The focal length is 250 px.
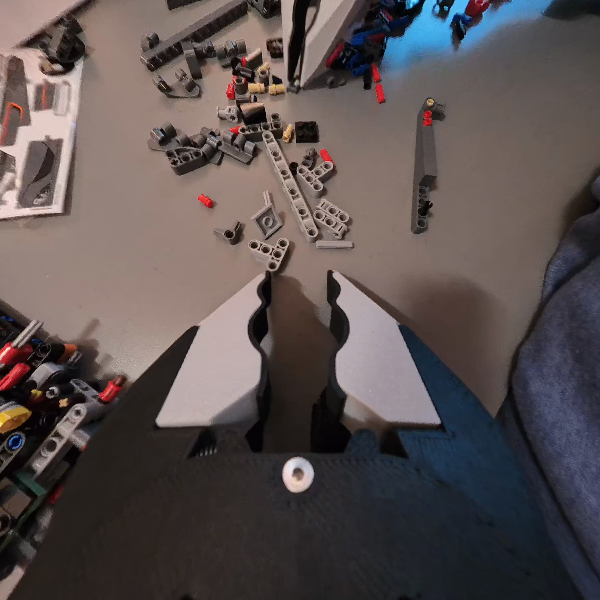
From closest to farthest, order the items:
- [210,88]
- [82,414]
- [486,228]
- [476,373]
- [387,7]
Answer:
[82,414] → [476,373] → [486,228] → [210,88] → [387,7]

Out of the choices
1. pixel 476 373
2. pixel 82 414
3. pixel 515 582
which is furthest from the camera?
pixel 476 373

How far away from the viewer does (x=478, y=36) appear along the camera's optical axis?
0.709 feet

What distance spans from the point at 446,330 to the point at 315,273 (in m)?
0.09

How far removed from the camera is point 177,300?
154mm

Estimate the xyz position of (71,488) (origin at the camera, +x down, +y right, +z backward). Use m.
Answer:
(0.038, -0.046, -0.051)

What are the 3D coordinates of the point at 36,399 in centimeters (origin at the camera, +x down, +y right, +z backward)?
(4.6, -12.1, -11.6)

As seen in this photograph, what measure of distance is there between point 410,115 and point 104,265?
24.2 cm

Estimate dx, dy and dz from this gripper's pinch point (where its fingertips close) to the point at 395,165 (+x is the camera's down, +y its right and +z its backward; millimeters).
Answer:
(-82, 69, -31)

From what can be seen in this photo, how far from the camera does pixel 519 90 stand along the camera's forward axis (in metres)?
0.20

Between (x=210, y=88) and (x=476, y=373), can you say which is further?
(x=210, y=88)

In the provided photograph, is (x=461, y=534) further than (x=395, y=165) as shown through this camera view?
No

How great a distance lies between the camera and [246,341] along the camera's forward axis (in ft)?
0.28

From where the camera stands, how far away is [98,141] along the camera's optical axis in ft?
0.59

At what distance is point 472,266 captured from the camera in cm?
16.4

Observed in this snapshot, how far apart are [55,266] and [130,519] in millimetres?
178

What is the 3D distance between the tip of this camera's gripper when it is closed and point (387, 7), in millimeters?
255

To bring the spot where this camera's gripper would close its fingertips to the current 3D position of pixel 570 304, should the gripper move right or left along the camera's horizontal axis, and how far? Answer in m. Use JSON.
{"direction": "right", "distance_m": 0.141}

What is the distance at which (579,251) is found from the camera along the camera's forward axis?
0.499 feet

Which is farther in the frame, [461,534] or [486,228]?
[486,228]

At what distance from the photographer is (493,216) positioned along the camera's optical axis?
0.17 meters

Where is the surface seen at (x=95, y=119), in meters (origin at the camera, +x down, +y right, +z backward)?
(-0.133, -0.151, -0.185)

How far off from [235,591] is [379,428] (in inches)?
1.59

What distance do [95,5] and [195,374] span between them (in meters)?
0.34

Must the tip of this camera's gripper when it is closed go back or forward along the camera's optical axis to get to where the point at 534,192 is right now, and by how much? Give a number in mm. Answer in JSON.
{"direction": "forward", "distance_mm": 27}

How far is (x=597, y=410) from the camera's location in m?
0.10

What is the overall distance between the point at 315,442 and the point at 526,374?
4.60 inches
